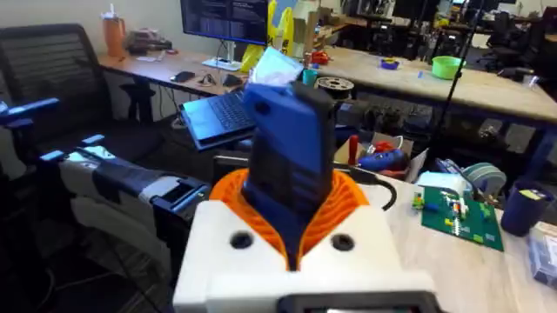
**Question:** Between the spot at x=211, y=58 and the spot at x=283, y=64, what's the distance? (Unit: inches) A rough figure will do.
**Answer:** approximately 46 in

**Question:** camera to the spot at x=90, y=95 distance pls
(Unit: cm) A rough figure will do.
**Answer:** approximately 190 cm

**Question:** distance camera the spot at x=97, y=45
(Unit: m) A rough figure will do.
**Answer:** approximately 2.13 m

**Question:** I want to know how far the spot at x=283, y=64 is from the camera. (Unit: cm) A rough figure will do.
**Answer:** approximately 113 cm

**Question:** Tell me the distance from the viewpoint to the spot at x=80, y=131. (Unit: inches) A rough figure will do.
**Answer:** approximately 72 in

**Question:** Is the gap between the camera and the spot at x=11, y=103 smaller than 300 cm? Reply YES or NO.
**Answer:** YES

